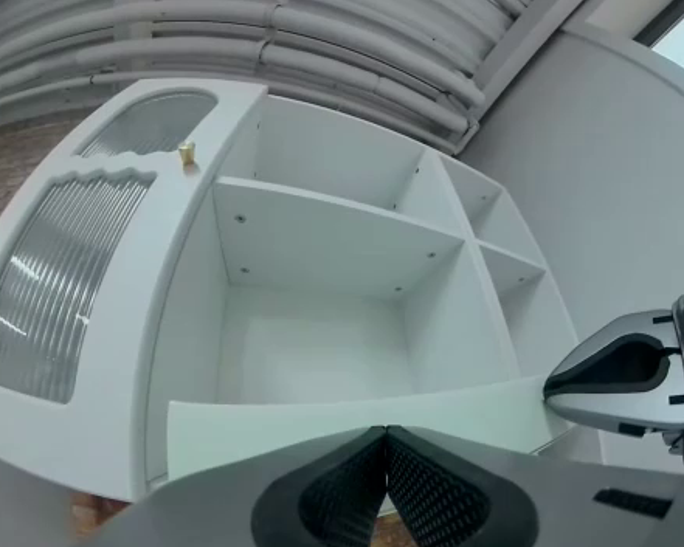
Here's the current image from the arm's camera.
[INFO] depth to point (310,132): 52.2 centimeters
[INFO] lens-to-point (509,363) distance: 24.8 centimeters
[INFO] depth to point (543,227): 73.9 centimeters
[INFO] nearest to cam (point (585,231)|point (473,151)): point (585,231)
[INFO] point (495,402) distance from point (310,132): 60.2 centimeters
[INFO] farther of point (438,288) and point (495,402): point (438,288)
